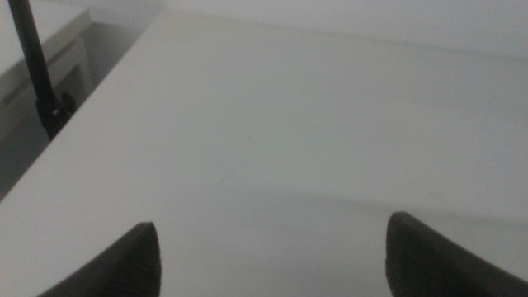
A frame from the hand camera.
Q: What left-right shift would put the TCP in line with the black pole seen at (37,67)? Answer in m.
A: 0.242m to the left.
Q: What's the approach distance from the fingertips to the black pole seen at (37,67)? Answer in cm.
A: Approx. 30.0cm.
